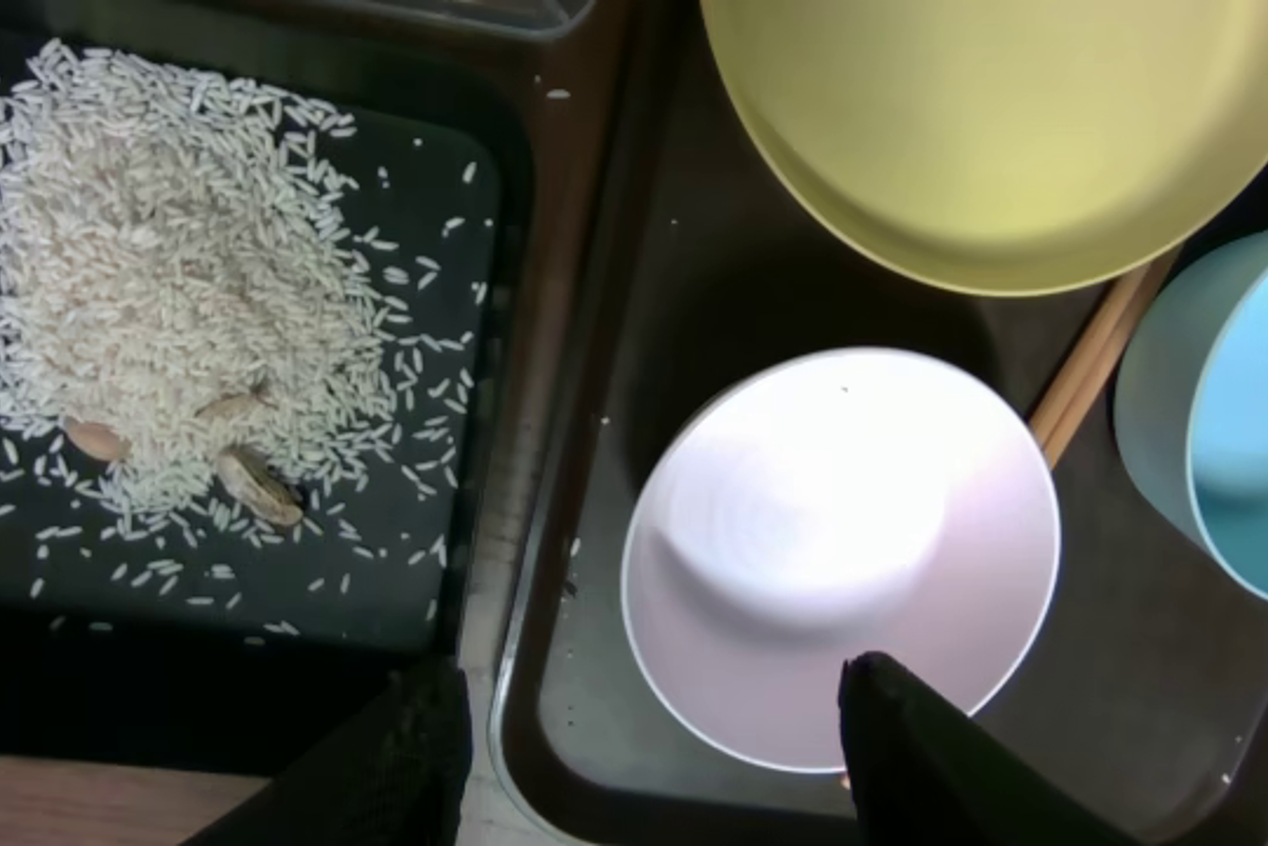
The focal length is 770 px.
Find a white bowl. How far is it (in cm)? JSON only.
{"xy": [844, 532], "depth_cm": 24.5}
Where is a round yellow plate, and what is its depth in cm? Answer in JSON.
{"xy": [1010, 139], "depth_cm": 22.5}
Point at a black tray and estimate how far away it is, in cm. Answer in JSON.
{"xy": [1168, 701], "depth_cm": 27.9}
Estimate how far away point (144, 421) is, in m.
0.209
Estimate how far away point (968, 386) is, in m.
0.193
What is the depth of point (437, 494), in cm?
22.8
